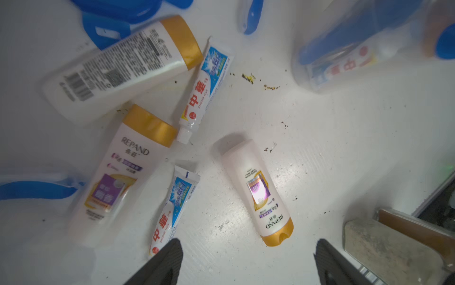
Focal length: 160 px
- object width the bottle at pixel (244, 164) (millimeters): 38
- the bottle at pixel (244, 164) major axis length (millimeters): 114
